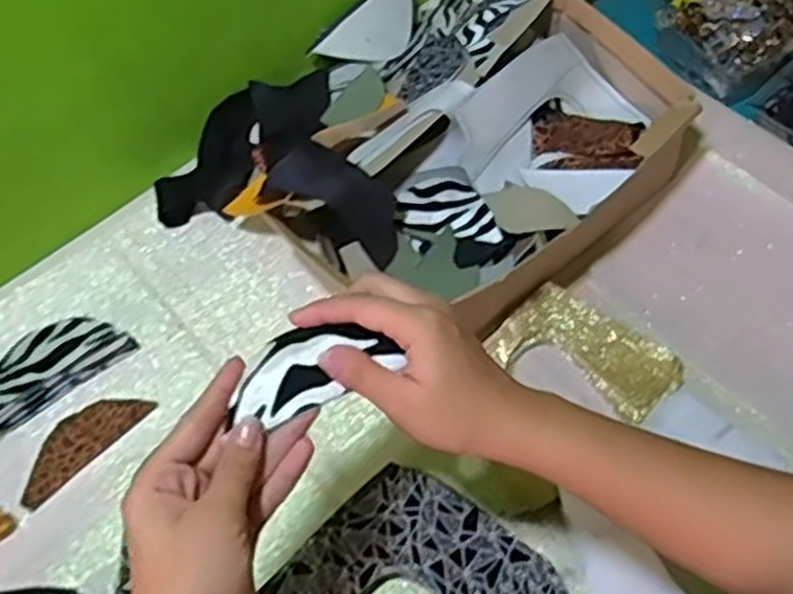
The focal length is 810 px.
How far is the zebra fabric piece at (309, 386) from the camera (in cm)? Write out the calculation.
Edges: (226, 427), (398, 344)
Physical size ≈ 10.0 cm
Size in the image = √((398 - 226)² + (427 - 344)²) = 191 px
Depth = focal length · physical size / size in the image = 810 · 10.0 / 191 = 42.4 cm
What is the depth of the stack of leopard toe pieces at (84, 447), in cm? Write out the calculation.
Edges: (20, 504), (146, 400)
Physical size ≈ 12.7 cm
Size in the image = √((146 - 20)² + (504 - 400)²) = 163 px
Depth = focal length · physical size / size in the image = 810 · 12.7 / 163 = 63.1 cm
